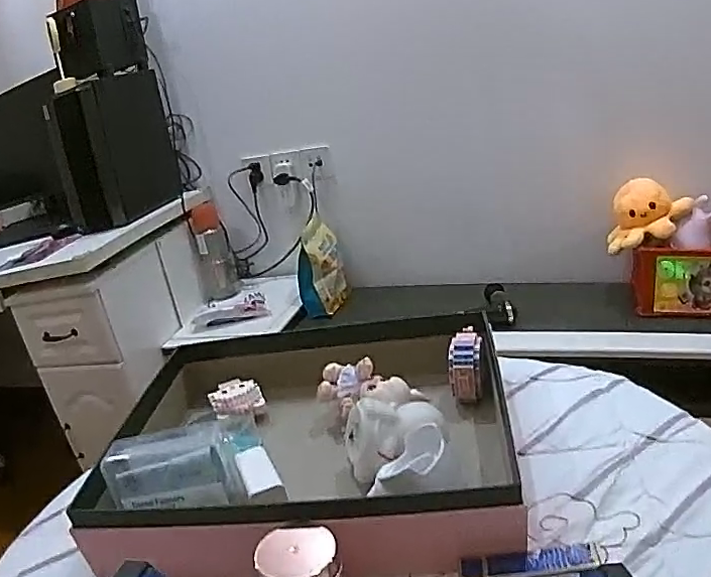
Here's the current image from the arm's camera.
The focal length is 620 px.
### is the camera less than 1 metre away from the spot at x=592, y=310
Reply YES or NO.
NO.

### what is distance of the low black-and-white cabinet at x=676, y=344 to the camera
Depth: 1.12 metres.

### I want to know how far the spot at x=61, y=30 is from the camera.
I'd estimate 1.31 metres.

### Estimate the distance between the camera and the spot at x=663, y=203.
Around 1.21 metres.

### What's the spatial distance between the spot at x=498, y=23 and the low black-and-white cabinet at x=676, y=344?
They're about 0.81 metres apart.

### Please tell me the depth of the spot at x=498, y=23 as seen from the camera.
Close to 1.32 metres.

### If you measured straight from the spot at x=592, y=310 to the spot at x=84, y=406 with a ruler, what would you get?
About 1.21 metres.

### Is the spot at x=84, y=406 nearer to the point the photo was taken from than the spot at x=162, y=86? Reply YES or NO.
YES.

